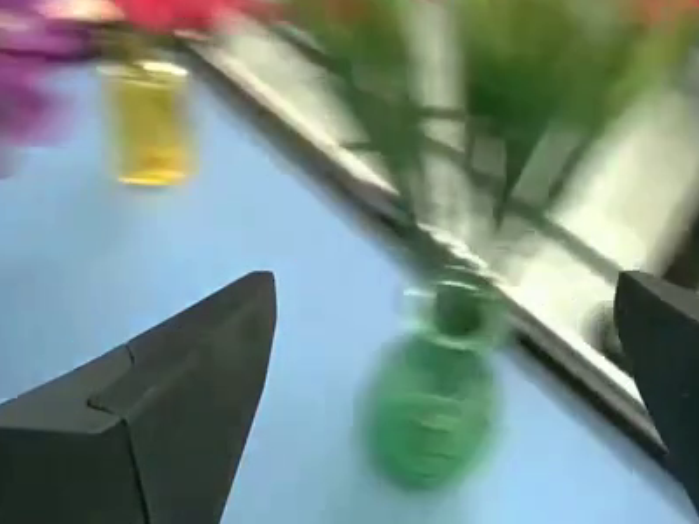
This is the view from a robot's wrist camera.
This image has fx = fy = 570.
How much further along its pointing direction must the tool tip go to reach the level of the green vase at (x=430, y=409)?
0.130 m.
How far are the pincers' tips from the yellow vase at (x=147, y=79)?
0.404 m.
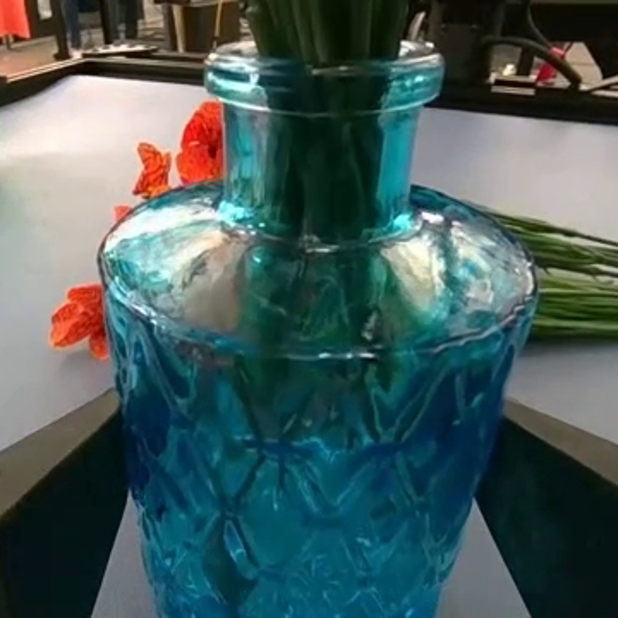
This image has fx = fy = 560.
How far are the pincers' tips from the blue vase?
0.046 m.
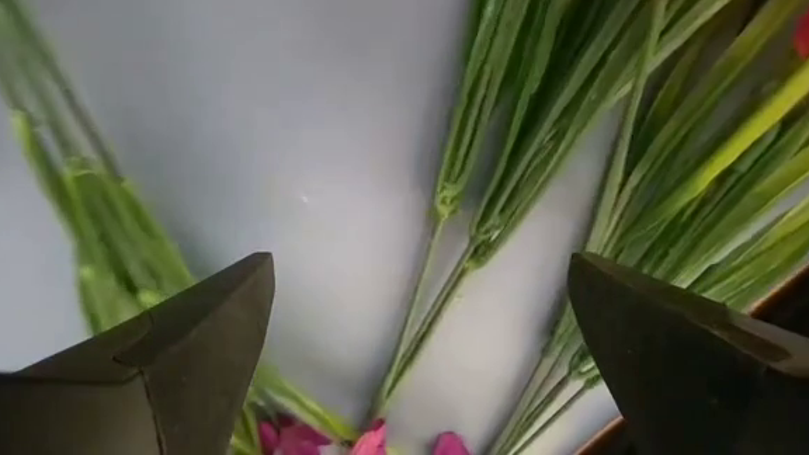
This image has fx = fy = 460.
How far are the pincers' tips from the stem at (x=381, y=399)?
0.092 m.
